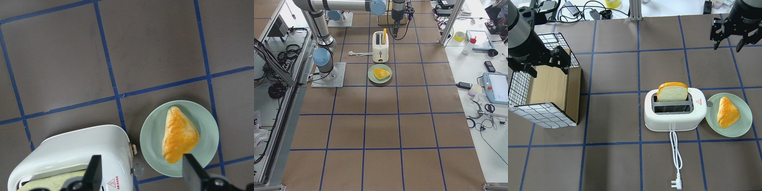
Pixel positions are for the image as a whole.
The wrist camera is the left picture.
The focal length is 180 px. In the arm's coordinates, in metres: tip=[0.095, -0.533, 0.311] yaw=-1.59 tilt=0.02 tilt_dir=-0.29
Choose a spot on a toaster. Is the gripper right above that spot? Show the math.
Toaster: pixel (72, 151)
Going straight down, the gripper lands at: (131, 109)
Error right in the picture ~ -0.114 m
Error up in the picture ~ -0.052 m
Picture right, in the arm's axes = (cos(yaw), sin(yaw)) = (cos(-1.59), sin(-1.59)) = (-0.019, -1.000)
Picture up, in the arm's axes = (-sin(yaw), cos(yaw)) = (1.000, -0.019)
Move = error right * picture right + error up * picture up = -0.114 * (-0.019, -1.000) + (-0.052) * (1.000, -0.019) = (-0.050, 0.115) m
Target = tip + move = (0.095, -0.533) + (-0.050, 0.115) = (0.045, -0.418) m
Distance to move = sqrt((-0.050)**2 + 0.115**2) = 0.125 m
Lined up (within 0.02 m)? 0.125 >= 0.02, so no
